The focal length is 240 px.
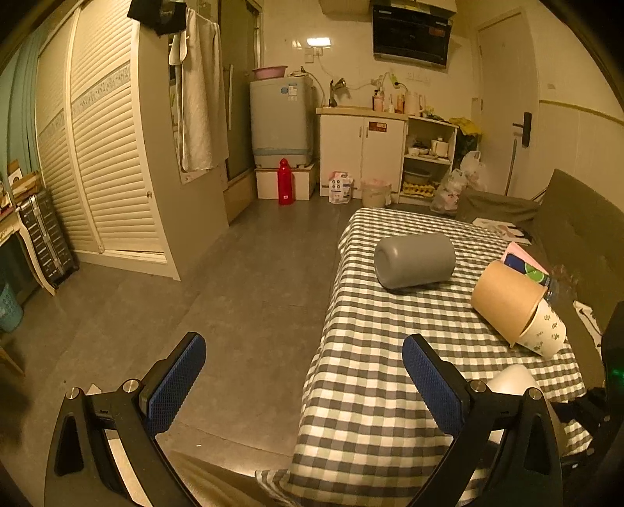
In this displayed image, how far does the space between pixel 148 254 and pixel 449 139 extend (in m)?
2.518

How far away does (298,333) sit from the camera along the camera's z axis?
2.923ft

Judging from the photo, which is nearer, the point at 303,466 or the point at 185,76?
the point at 303,466

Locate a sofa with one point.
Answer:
(569, 234)

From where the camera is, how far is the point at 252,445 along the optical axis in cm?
54.3

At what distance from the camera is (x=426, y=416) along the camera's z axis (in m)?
0.164

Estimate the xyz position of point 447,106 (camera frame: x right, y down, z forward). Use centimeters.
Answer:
(142.2, -158.4, 165.0)

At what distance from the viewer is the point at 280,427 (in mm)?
597

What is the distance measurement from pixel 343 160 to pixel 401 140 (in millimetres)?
540

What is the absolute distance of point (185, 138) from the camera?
96.5cm

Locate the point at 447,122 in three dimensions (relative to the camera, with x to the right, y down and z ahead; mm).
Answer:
(1289, -1289, 1564)

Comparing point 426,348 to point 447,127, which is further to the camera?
point 447,127

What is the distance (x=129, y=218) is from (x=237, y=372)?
0.952 meters

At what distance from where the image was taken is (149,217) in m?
0.963

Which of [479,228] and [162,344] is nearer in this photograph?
[479,228]

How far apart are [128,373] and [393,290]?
0.959m

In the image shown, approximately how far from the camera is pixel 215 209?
141.9 cm

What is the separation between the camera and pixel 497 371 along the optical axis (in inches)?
7.26
